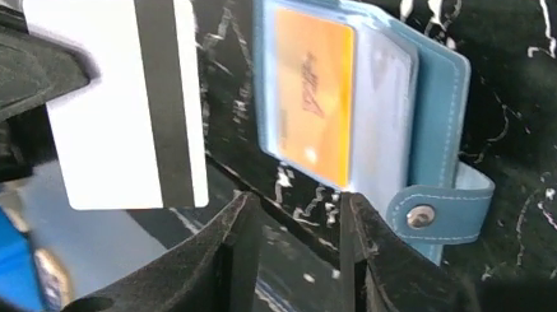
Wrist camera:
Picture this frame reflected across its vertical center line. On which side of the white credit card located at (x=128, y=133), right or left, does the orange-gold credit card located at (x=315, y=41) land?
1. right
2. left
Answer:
2
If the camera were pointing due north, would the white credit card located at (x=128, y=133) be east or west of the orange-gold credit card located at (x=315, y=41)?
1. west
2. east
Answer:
1
